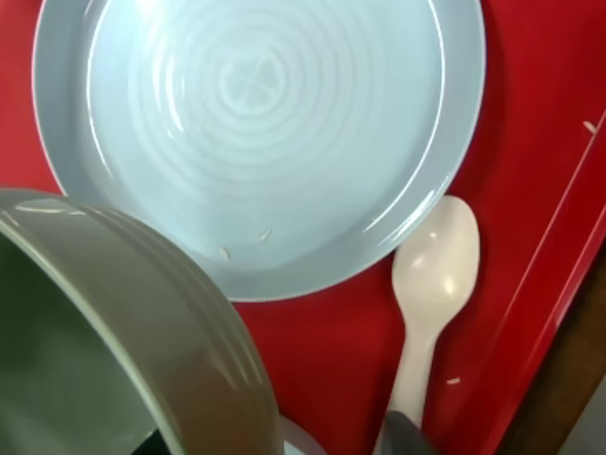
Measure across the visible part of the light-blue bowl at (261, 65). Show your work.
True size ≈ 18.1 cm
Opposite edges: (39, 120), (475, 120)
Size in the image = 475 − 39 = 436 px
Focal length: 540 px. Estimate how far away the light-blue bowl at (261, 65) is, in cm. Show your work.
Depth = focal length × true size / size in the image = 540 × 18.1 / 436 = 22.4 cm
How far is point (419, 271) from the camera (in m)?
0.22
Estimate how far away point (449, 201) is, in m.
0.21
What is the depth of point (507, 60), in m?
0.21
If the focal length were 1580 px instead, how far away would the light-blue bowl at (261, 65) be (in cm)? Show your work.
Depth = focal length × true size / size in the image = 1580 × 18.1 / 436 = 65.6 cm
